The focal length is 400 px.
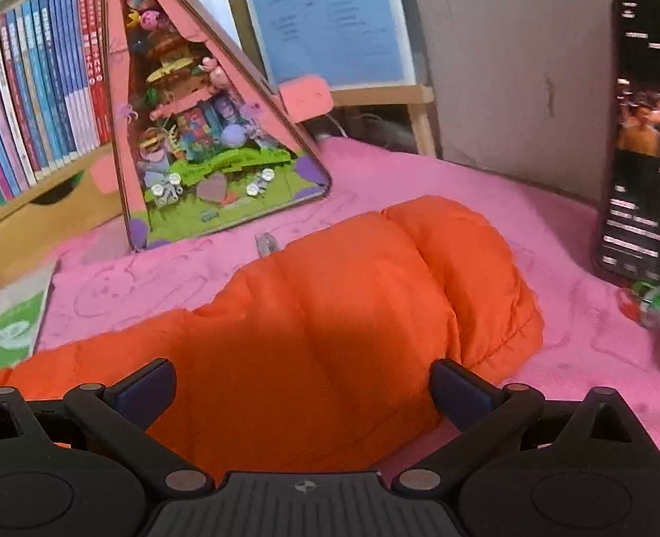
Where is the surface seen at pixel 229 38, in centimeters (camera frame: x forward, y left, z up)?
(24.3, 6.9, 16.4)

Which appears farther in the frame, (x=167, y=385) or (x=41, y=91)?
(x=41, y=91)

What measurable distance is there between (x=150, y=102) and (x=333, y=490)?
29.8 cm

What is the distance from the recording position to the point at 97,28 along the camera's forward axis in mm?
347

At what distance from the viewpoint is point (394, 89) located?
296 mm

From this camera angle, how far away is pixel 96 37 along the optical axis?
13.87 inches

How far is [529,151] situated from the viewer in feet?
0.84

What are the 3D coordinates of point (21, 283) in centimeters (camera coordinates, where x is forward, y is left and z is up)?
(33.6, 33.1, -1.5)

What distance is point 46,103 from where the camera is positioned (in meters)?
0.35

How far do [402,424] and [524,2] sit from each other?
25.8 centimetres

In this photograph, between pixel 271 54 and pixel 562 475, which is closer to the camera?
pixel 562 475

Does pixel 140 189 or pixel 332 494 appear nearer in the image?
pixel 332 494

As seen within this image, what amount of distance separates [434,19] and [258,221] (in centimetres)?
21.2

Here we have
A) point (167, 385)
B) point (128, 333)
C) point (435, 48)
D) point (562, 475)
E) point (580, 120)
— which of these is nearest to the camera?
point (562, 475)

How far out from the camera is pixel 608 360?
0.437ft

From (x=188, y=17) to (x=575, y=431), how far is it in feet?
0.97

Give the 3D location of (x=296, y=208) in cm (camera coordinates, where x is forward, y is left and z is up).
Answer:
(30.8, 2.6, 4.7)

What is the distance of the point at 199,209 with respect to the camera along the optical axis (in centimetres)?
30.5

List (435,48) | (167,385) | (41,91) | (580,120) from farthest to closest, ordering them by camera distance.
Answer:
(41,91) → (435,48) → (580,120) → (167,385)

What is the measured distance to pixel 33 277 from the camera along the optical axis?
33.7cm

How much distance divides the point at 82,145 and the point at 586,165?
0.51m

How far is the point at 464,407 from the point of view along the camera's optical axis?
0.10 meters

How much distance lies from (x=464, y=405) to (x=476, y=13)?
0.26 metres
